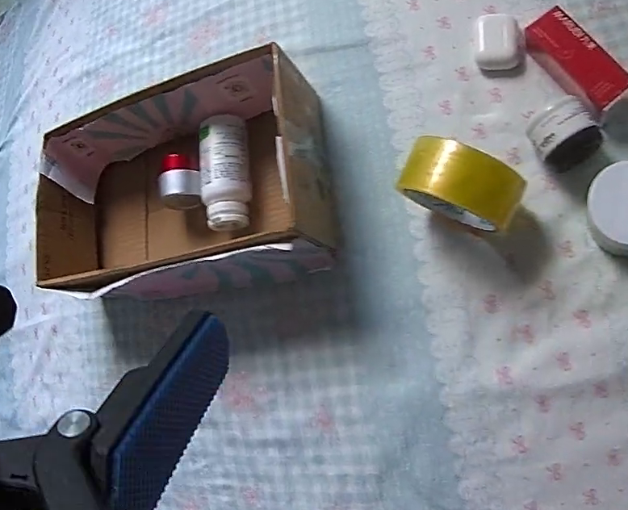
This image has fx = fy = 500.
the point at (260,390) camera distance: 0.46 m
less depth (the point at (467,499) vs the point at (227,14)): the point at (467,499)
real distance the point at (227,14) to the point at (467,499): 0.57 m
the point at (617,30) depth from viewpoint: 0.36 m
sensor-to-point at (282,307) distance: 0.46 m
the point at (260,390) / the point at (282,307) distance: 0.08 m
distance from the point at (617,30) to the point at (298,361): 0.43 m
